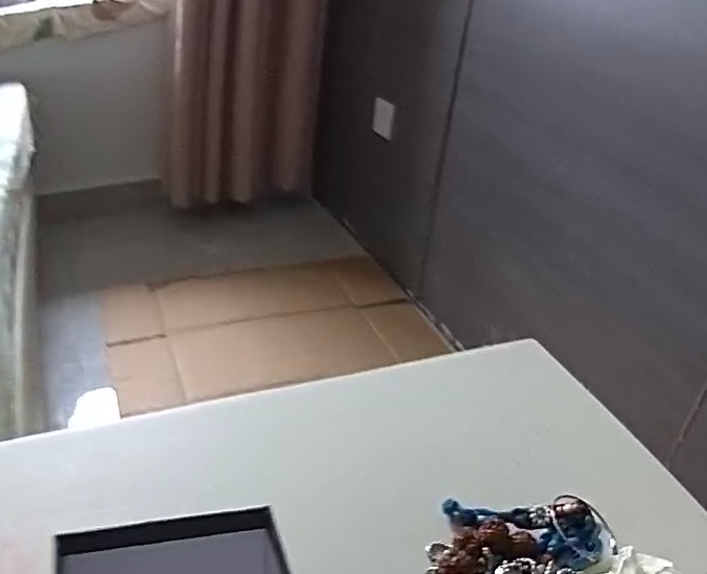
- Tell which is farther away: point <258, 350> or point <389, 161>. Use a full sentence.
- Between point <258, 350> and point <389, 161>, the more distant from the lens is point <389, 161>.
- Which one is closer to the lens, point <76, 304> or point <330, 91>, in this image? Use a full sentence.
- Depth-wise, of point <76, 304> and point <330, 91>, the nearer is point <76, 304>.
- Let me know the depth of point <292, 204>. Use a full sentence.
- From the viewpoint of this photo, point <292, 204> is 1.96 m away.
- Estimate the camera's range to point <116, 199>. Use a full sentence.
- In camera coordinates, point <116, 199> has a depth of 1.79 m.
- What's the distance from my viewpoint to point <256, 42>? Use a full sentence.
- The distance from the camera to point <256, 42> is 1.59 m.
